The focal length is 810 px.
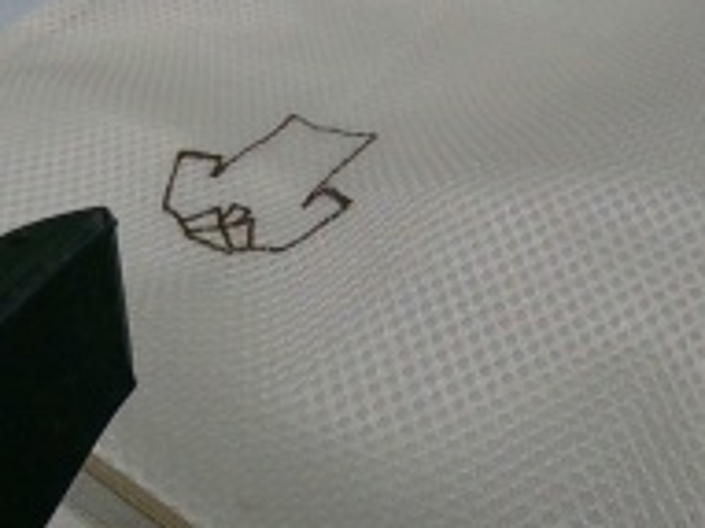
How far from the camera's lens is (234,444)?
181 mm

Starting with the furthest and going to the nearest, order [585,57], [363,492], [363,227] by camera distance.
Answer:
[585,57]
[363,227]
[363,492]

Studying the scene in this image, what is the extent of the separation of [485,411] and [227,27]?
0.193m

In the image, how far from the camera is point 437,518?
0.540 feet

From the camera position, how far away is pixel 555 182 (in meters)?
0.228

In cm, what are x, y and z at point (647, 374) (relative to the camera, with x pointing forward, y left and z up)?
(18.4, -6.9, -2.6)

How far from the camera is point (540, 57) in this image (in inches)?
10.99

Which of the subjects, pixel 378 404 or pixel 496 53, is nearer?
pixel 378 404

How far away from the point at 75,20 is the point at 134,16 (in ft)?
0.091

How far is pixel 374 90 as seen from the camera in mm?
273

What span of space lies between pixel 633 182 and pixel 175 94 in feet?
0.501

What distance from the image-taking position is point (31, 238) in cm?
8.7

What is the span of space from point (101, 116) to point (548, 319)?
161 millimetres

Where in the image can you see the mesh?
(477, 134)

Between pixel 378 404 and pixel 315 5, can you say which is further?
pixel 315 5

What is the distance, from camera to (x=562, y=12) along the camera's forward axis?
0.297 metres

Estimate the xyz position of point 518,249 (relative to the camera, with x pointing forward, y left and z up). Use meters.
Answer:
(0.214, -0.045, 0.004)

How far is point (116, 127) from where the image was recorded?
265 millimetres
